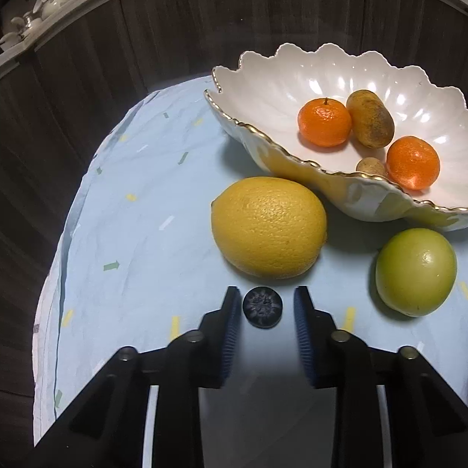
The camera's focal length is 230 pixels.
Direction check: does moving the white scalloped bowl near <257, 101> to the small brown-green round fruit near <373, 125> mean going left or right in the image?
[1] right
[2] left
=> [1] right
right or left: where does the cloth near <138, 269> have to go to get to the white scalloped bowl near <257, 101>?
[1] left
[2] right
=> [2] right
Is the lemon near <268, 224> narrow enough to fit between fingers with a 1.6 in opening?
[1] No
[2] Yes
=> [1] No
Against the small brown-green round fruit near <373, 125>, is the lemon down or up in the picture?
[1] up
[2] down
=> [2] down
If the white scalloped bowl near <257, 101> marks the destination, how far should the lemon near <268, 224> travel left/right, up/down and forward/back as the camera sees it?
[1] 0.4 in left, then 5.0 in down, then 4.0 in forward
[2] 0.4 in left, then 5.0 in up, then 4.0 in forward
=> [2] 0.4 in left, then 5.0 in up, then 4.0 in forward
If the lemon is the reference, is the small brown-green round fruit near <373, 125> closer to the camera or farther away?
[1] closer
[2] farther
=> [2] farther
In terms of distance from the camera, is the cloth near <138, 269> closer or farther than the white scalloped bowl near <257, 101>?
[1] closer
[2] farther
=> [1] closer
